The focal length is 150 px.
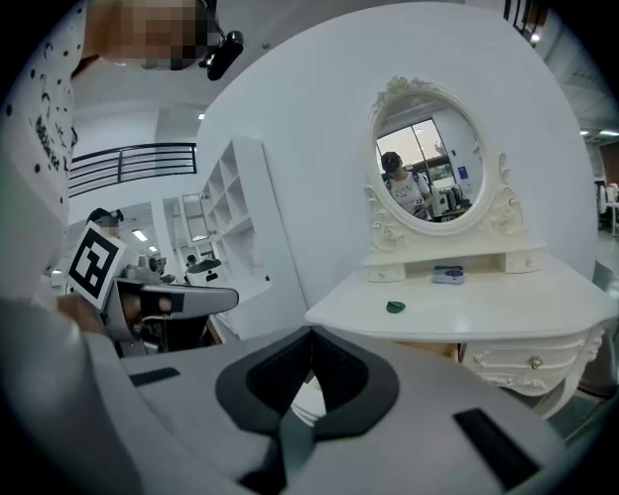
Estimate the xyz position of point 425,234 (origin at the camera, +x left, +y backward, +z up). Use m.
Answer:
(-0.480, -0.531, 0.055)

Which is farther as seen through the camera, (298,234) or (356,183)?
(298,234)

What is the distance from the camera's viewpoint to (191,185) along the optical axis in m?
2.418

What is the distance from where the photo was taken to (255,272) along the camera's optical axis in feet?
5.109

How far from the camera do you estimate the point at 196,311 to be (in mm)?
124

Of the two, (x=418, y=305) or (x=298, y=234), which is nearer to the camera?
(x=418, y=305)

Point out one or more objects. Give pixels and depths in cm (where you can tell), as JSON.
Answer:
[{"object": "small box", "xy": [447, 276], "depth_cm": 42.4}, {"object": "mirror", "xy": [428, 159]}]

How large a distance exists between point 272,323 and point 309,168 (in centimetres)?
106.1

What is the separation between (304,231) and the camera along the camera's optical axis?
102.1cm

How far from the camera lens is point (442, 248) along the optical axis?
46.8cm

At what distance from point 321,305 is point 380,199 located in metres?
0.514

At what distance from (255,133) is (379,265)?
141.7 centimetres

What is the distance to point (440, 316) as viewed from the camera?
0.284 metres

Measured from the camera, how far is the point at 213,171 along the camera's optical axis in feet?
3.999

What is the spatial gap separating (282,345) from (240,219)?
1144 mm

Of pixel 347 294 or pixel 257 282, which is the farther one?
pixel 257 282

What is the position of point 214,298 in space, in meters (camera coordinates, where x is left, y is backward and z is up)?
(0.102, -0.142, -0.054)

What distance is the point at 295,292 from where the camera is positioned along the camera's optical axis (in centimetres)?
114.7
